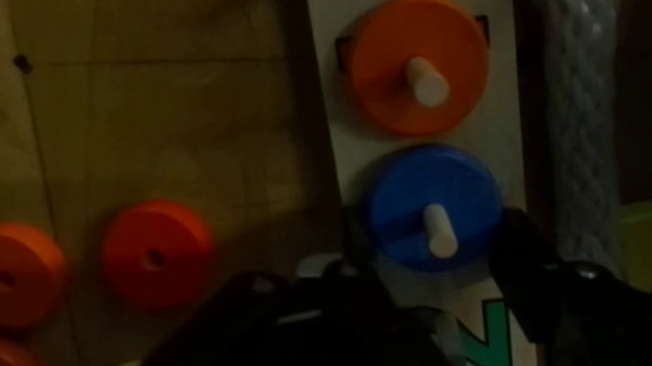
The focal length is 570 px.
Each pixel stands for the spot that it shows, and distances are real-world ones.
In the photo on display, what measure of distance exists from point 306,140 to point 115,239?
0.230 feet

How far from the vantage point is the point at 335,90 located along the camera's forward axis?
154mm

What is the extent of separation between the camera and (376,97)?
0.474 ft

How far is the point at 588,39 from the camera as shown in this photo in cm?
14.3

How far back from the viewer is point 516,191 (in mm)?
163

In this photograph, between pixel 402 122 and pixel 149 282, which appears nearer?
pixel 402 122

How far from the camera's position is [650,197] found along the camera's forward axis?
0.174 meters

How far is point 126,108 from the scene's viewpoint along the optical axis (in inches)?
7.10

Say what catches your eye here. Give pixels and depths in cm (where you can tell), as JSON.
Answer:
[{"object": "blue disc", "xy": [407, 184], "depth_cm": 15.5}, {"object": "wooden peg board", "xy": [503, 128], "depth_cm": 15.5}, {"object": "grey rope", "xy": [579, 80]}]

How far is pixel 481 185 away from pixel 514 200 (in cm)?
1.7

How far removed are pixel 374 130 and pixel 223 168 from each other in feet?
0.178

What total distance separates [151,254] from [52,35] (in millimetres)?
75

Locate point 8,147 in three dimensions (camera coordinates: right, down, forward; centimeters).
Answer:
(-10.4, -1.2, 18.8)

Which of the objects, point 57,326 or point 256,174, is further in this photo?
point 57,326

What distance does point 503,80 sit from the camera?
0.494 feet

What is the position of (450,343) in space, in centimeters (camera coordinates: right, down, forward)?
(3.8, 4.9, 17.5)

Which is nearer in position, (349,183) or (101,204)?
(349,183)

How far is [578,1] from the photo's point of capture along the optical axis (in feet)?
0.458
